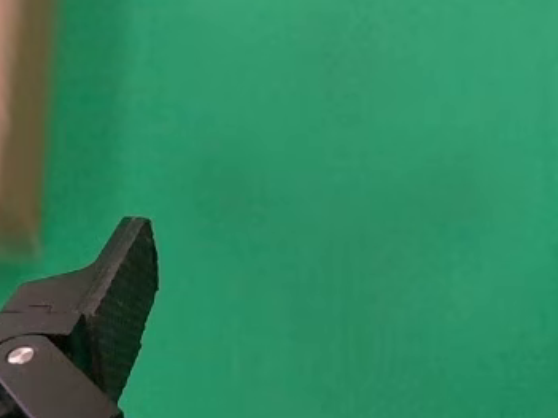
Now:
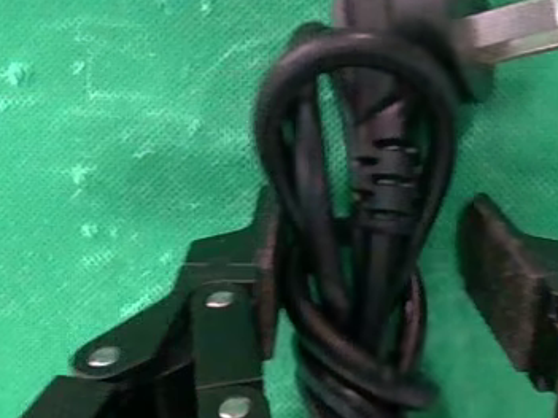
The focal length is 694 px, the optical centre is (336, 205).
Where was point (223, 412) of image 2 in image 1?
on the gripper
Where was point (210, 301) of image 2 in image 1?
on the gripper
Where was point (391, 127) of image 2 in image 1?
out of view
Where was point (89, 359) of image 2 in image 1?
on the gripper
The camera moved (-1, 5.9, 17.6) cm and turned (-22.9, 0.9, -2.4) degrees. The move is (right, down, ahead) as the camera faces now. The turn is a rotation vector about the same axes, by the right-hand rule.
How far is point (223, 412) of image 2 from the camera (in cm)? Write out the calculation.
Same point in image 1: it moves with the camera, so can't triangulate
Estimated depth ≈ 9.4 cm
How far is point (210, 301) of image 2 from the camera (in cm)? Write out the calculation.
Same point in image 1: it moves with the camera, so can't triangulate
Estimated depth ≈ 12.0 cm
